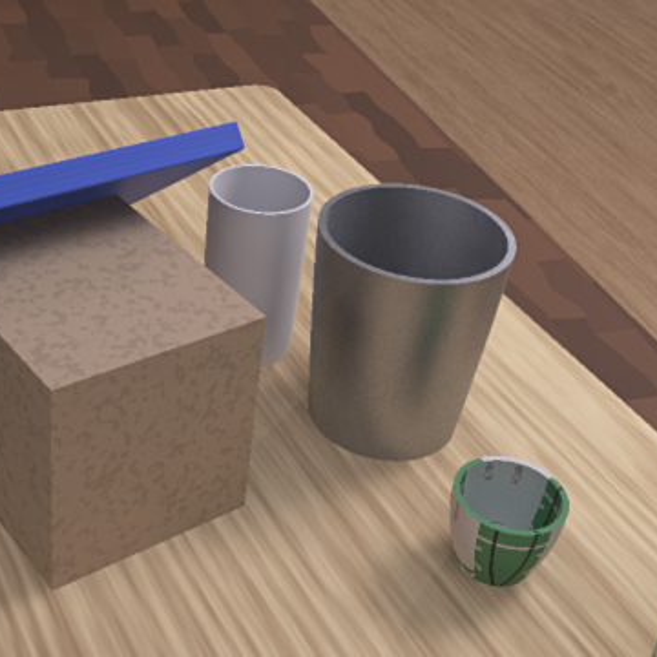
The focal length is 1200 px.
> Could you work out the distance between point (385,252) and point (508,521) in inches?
5.5 inches
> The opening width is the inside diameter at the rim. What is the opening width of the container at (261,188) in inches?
1.8 inches
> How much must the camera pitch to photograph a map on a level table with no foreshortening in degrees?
56 deg
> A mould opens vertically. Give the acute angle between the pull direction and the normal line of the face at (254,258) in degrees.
89 deg
